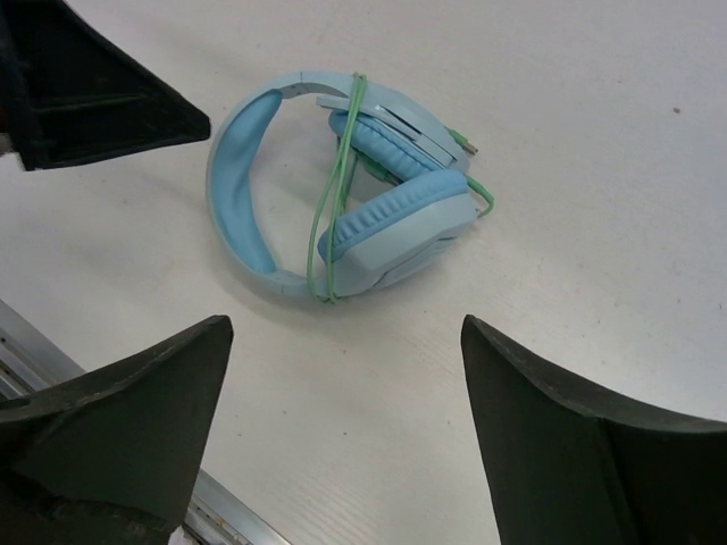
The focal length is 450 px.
Q1. my fingertips and the padded earcup near (379, 212), less than 30 cm apart? Return JSON.
A1. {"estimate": true}

Q2. To get my fingers lined up with the headphones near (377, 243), which way and how far do I move sideways? I need it in centimetres. Return JSON. Use signs: + is left.
A2. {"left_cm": -1.4}

Q3. How far must you still advance to be level with the headphones? I need it in centimetres. Return JSON.
A3. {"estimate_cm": 11.5}

